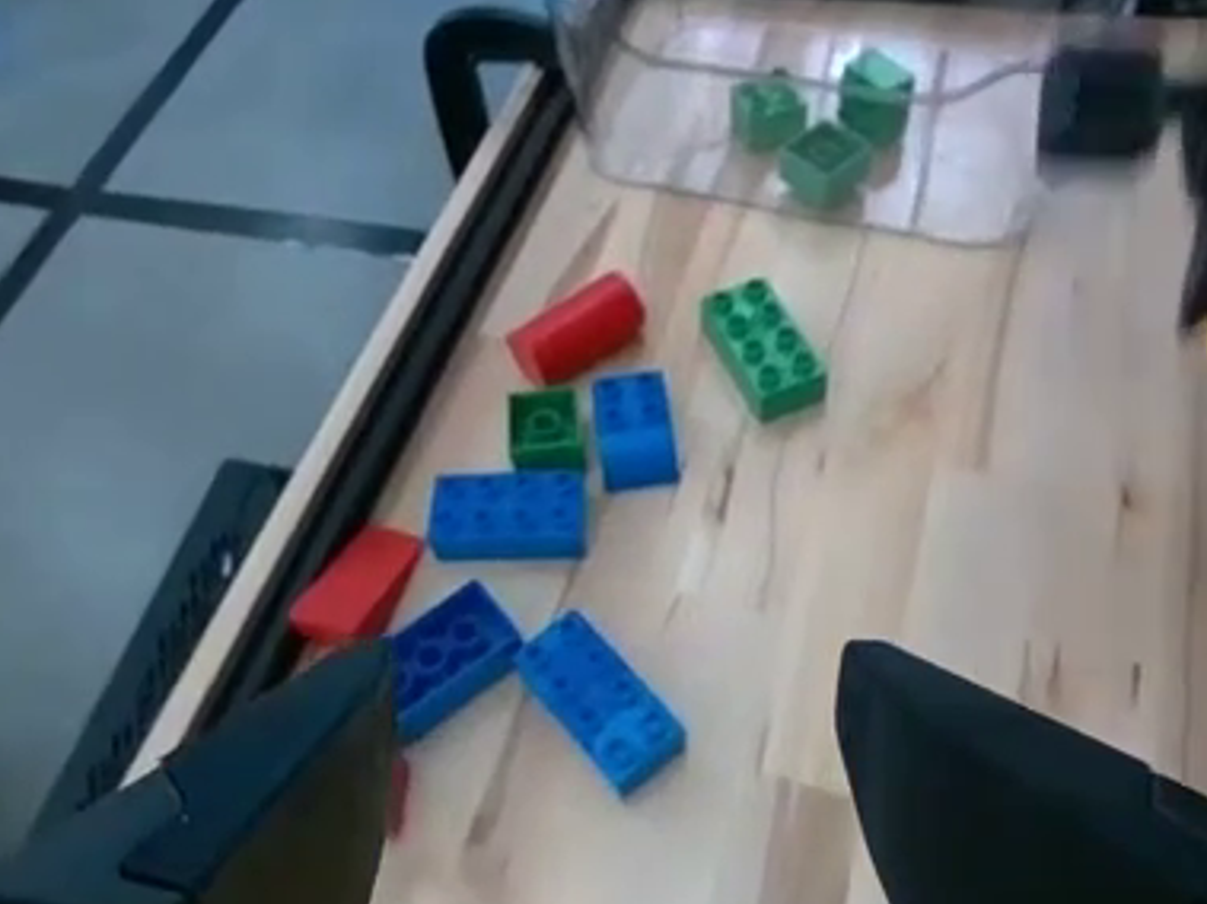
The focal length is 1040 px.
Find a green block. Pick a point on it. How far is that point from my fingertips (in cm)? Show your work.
Where the fingertips would meet: pixel (623, 682), depth ≈ 11.0 cm
Green block: pixel (769, 361), depth ≈ 44.8 cm
Ahead = object depth − fingertip depth = 44.8 − 11.0 = 33.8 cm
Right of the fingertips ≈ 9.5 cm
Down from the fingertips ≈ -8.0 cm
Distance = √(ahead² + right² + down²) = √(33.8² + 9.5² + (-8.0)²) = 36.0 cm
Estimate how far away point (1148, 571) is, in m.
0.386
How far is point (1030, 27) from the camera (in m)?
0.572
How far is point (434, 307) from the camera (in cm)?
50.2
